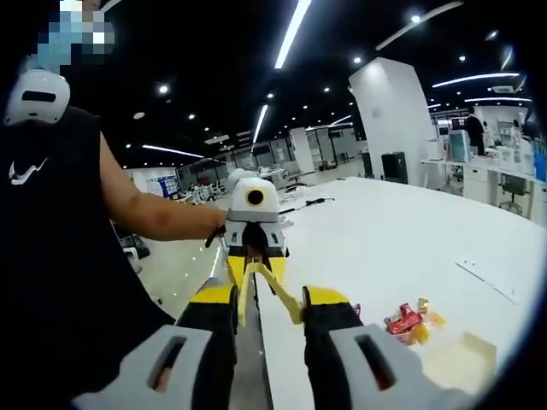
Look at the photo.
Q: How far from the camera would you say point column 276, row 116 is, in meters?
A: Roughly 4.658 meters.
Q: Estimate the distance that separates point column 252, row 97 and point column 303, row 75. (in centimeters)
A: Roughly 122.0 centimeters.
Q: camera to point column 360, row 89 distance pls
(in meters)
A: Roughly 2.528 meters.
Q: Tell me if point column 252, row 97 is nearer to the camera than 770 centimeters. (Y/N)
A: Y.
